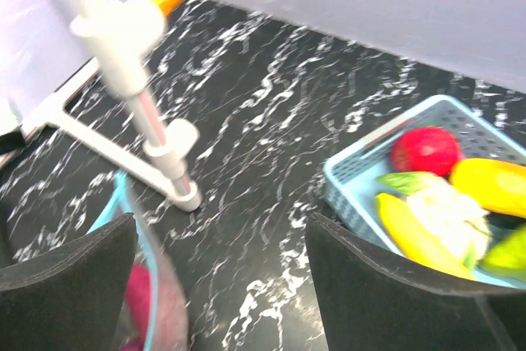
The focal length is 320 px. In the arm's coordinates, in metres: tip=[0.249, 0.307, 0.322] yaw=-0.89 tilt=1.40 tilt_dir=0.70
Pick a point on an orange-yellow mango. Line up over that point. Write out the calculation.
Orange-yellow mango: pixel (495, 186)
Where the gripper would land: (257, 310)
Error right in the picture ~ 0.283 m
Error up in the picture ~ 0.108 m
Picture right, in the arm's axes = (cos(yaw), sin(yaw)) = (cos(-0.89), sin(-0.89)) = (0.629, -0.777)
Picture up, in the arm's axes = (-sin(yaw), cos(yaw)) = (0.777, 0.629)
Move = error right * picture right + error up * picture up = 0.283 * (0.629, -0.777) + 0.108 * (0.777, 0.629) = (0.262, -0.152) m
New position = tip + move = (0.249, 0.307) + (0.262, -0.152) = (0.511, 0.155) m
Distance to move = sqrt(0.262**2 + (-0.152)**2) = 0.303 m
Already lined up (within 0.02 m)? 0.303 >= 0.02, so no
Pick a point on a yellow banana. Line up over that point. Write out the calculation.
Yellow banana: pixel (407, 230)
Where the gripper would land: (257, 310)
Error right in the picture ~ 0.171 m
Error up in the picture ~ 0.060 m
Picture right, in the arm's axes = (cos(yaw), sin(yaw)) = (cos(-0.89), sin(-0.89)) = (0.629, -0.777)
Picture up, in the arm's axes = (-sin(yaw), cos(yaw)) = (0.777, 0.629)
Move = error right * picture right + error up * picture up = 0.171 * (0.629, -0.777) + 0.060 * (0.777, 0.629) = (0.154, -0.095) m
New position = tip + move = (0.249, 0.307) + (0.154, -0.095) = (0.403, 0.212) m
Distance to move = sqrt(0.154**2 + (-0.095)**2) = 0.181 m
Already lined up (within 0.02 m)? 0.181 >= 0.02, so no
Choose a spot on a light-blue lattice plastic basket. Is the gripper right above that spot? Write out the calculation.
Light-blue lattice plastic basket: pixel (352, 168)
Where the gripper would land: (257, 310)
Error right in the picture ~ 0.149 m
Error up in the picture ~ 0.176 m
Picture right, in the arm's axes = (cos(yaw), sin(yaw)) = (cos(-0.89), sin(-0.89)) = (0.629, -0.777)
Picture up, in the arm's axes = (-sin(yaw), cos(yaw)) = (0.777, 0.629)
Move = error right * picture right + error up * picture up = 0.149 * (0.629, -0.777) + 0.176 * (0.777, 0.629) = (0.230, -0.005) m
New position = tip + move = (0.249, 0.307) + (0.230, -0.005) = (0.479, 0.302) m
Distance to move = sqrt(0.230**2 + (-0.005)**2) = 0.230 m
Lined up (within 0.02 m)? 0.230 >= 0.02, so no
